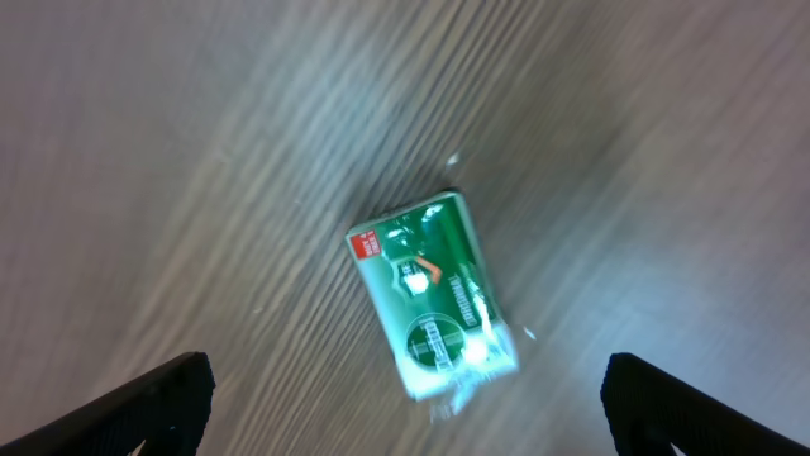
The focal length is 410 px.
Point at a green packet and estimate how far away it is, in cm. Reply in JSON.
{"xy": [414, 248], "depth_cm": 18.2}
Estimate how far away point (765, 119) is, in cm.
18.4
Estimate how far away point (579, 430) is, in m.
0.224
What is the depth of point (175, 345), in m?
0.231
